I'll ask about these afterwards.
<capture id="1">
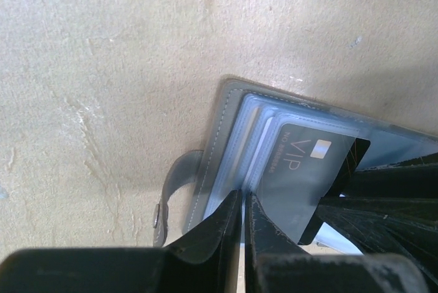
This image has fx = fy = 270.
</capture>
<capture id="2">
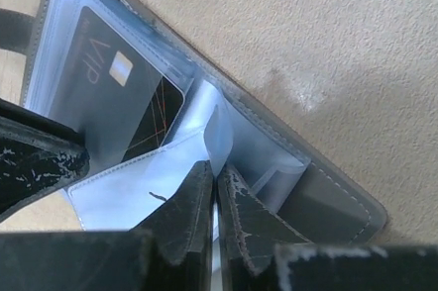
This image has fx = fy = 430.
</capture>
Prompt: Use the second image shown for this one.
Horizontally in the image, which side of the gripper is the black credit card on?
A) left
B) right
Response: A) left

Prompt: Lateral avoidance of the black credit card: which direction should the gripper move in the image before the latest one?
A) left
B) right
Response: A) left

